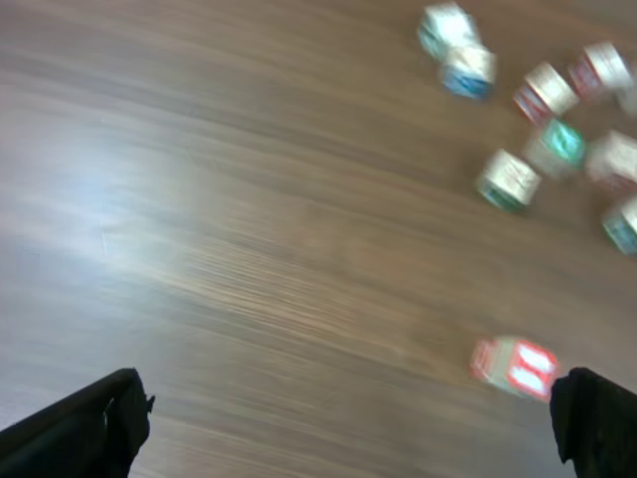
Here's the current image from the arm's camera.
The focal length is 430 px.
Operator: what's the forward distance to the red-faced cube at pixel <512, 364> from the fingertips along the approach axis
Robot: Roughly 6.0 inches.
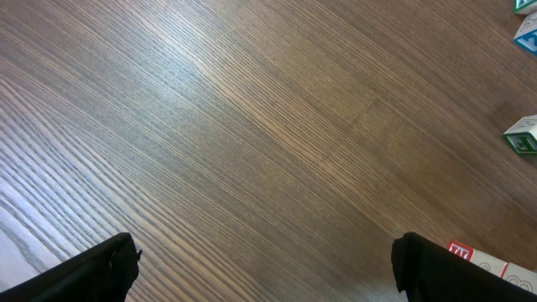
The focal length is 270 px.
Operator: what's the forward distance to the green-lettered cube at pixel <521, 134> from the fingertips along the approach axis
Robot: Roughly 7.1 inches.
